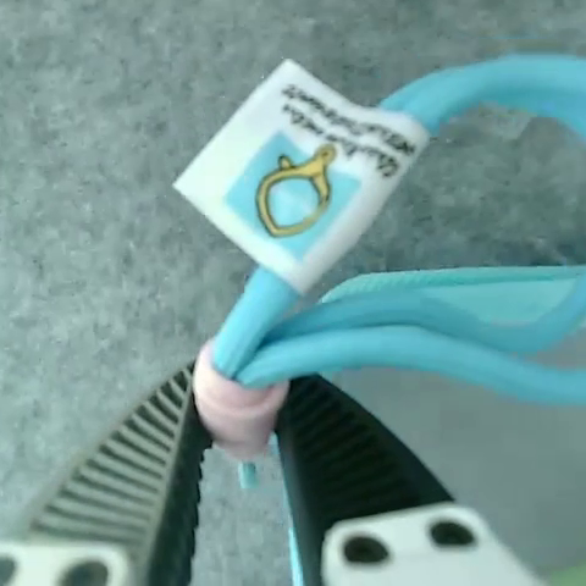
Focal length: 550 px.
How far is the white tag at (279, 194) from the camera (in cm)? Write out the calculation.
Physical size: about 2.6 cm
Edge pixels: (237, 243), (357, 106)
Size in the image = sqrt((357 - 237)^2 + (243 - 106)^2) = 182 px
Distance from the camera = focal length * physical size / size in the image = 550 * 2.6 / 182 = 7.9 cm
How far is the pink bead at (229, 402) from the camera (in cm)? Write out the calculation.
Physical size: about 1.8 cm
Edge pixels: (194, 383), (274, 426)
Size in the image = sqrt((274 - 194)^2 + (426 - 383)^2) = 91 px
Distance from the camera = focal length * physical size / size in the image = 550 * 1.8 / 91 = 10.9 cm
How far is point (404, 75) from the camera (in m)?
0.15
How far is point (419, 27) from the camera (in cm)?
15.3
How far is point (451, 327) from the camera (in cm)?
10.1
